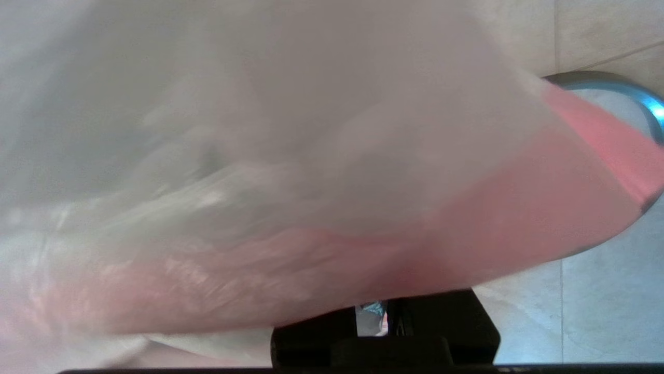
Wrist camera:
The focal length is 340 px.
Tell me how far into the scene the spot at pixel [605, 316] sits, measured from the camera.
Roughly 53.8 cm from the viewpoint.
Next, the distance between the spot at pixel [554, 71] and the spot at pixel [605, 316].
Roughly 44.9 cm in a straight line.
How far away does the spot at pixel [609, 19] sit from the point where this was shot?
Roughly 29.3 cm.
If I'm looking through this camera, how far away is the spot at pixel [563, 52]?
It's about 31.1 cm away.
